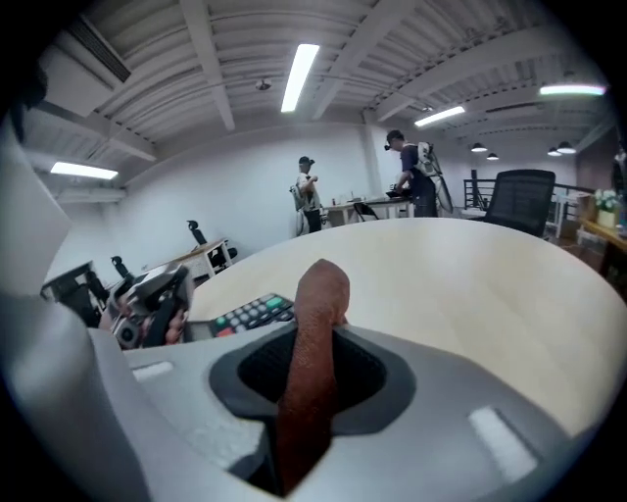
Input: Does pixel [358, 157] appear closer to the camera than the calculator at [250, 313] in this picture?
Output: No.
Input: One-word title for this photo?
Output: Workspace
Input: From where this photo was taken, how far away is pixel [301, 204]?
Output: About 236 cm from the camera.
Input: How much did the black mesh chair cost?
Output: I can't tell the chair's price from the photo.
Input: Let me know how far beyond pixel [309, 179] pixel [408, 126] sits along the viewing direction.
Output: Estimated 108 cm.
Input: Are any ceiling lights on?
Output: Yes, several ceiling lights are on.
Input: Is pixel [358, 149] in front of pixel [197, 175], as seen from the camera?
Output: No.
